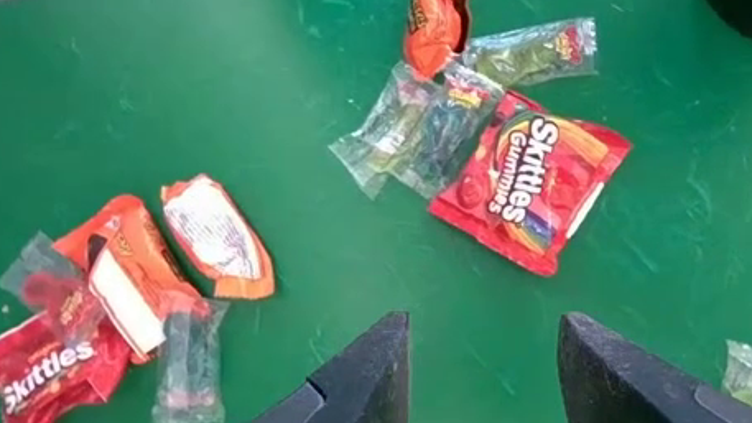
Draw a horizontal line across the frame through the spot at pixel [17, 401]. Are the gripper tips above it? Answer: yes
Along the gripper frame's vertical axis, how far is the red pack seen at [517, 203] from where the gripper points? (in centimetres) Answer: down 2.1
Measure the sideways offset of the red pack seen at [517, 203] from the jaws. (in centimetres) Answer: right 2.6
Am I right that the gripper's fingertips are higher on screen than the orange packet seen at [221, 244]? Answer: no
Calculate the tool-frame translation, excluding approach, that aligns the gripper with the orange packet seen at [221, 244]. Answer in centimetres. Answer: left 13.5 / down 4.4
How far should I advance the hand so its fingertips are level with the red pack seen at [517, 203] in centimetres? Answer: 18.0
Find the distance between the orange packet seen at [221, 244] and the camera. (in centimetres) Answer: 29.3
